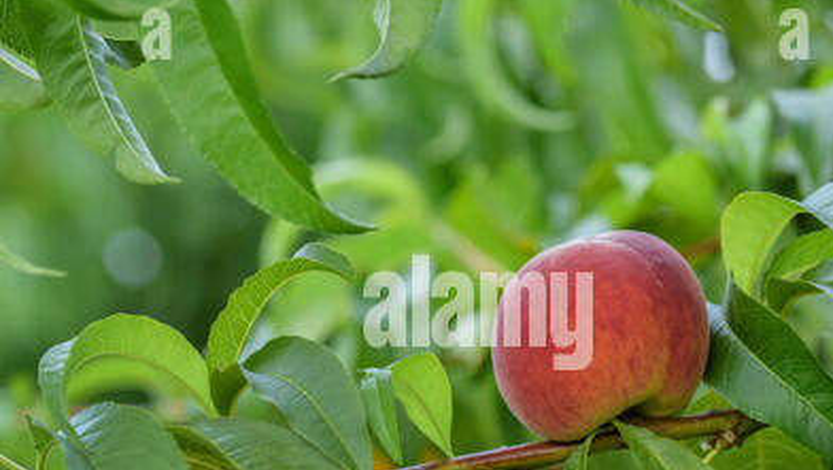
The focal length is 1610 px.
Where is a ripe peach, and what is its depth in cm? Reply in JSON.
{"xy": [600, 334], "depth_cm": 53.8}
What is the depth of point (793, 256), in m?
0.541
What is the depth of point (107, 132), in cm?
48.8
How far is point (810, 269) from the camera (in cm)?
54.1
